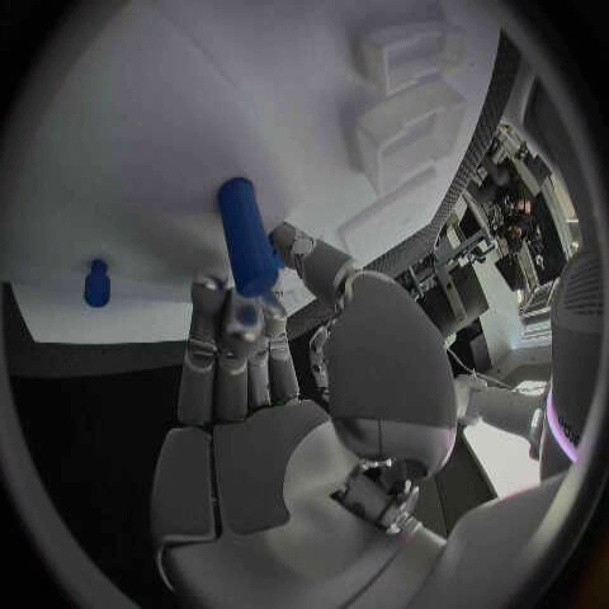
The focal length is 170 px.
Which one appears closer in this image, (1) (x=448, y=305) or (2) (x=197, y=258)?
(2) (x=197, y=258)

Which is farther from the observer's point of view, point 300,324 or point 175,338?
point 300,324

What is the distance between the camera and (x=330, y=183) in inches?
3.86

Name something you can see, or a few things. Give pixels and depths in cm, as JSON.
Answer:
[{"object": "blue cylinder", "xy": [246, 236], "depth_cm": 5.4}]

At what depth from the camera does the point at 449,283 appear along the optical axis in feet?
2.923

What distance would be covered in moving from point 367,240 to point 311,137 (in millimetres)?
144

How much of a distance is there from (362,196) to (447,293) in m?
1.215

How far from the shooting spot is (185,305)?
0.456 feet

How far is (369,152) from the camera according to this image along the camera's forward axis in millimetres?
72

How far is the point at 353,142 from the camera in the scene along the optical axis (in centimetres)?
7.6

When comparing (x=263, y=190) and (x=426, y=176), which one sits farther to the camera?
(x=426, y=176)

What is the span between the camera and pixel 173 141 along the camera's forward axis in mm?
36

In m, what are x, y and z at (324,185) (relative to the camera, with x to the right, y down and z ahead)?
(0.015, -0.060, 0.098)

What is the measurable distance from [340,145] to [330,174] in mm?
17

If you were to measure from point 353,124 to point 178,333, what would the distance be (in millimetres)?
235

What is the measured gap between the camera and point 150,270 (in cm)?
7.4

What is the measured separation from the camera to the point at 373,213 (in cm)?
14.0

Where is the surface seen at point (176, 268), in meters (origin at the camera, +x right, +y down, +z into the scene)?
(-0.073, -0.017, 0.086)
